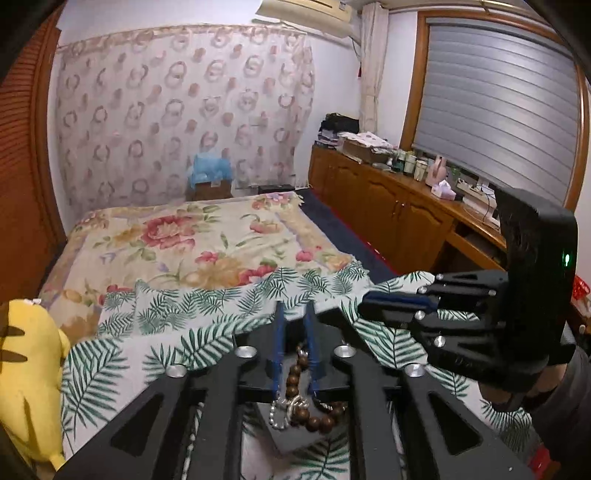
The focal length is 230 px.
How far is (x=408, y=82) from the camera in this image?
135.6 cm

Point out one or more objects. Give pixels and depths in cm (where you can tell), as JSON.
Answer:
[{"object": "floral blanket", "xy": [207, 236], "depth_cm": 95.1}, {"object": "brown wooden bead bracelet", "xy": [293, 380]}, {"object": "wooden cabinet", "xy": [388, 199], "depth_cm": 144.7}, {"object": "yellow plush toy", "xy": [29, 376]}, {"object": "silver ball chain", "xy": [277, 413]}]

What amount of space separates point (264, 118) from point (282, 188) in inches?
26.30

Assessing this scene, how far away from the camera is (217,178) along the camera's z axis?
1712 millimetres

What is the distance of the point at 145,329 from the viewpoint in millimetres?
455

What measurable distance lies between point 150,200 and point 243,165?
34.98 inches

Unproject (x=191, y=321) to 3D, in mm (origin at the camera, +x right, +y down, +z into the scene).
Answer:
(-271, 184, 533)

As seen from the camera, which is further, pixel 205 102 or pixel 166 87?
pixel 205 102

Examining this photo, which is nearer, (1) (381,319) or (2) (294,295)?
(1) (381,319)

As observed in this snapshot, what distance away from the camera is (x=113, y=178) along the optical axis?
1.361 meters

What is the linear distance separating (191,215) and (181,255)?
0.326 meters

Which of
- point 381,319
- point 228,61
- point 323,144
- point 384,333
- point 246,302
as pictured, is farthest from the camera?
point 323,144

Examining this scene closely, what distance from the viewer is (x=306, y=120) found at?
1.881 m

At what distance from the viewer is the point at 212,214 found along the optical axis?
110.0 centimetres

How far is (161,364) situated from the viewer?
211 millimetres

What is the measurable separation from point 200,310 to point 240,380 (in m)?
0.603

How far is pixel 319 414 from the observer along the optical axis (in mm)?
190

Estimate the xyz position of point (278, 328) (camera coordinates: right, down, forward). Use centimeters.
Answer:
(-0.7, 3.5, 9.8)
